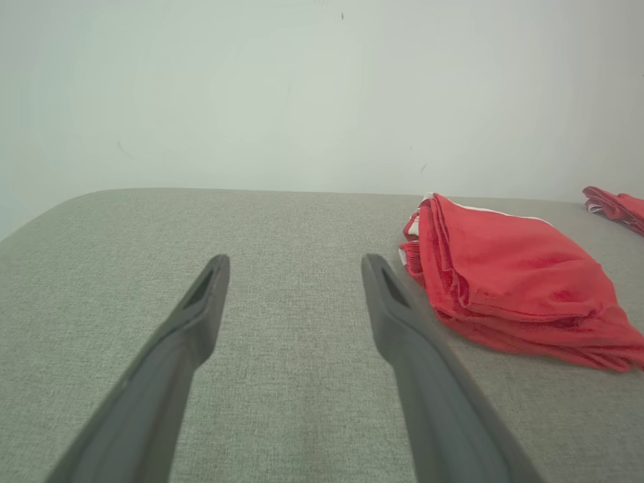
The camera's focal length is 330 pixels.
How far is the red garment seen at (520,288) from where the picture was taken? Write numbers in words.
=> two hundred thirty-seven millimetres
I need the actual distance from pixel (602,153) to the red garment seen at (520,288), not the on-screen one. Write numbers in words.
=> six hundred seventy-two millimetres
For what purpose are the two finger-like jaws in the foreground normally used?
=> They are normally used to grasp and hold objects.
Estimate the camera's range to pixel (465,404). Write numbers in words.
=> sixty-two millimetres
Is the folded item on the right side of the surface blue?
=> No, it is red.
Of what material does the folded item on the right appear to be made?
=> Fabric
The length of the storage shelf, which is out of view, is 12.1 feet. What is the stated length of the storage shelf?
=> 12.1 feet
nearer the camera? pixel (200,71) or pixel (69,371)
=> pixel (69,371)
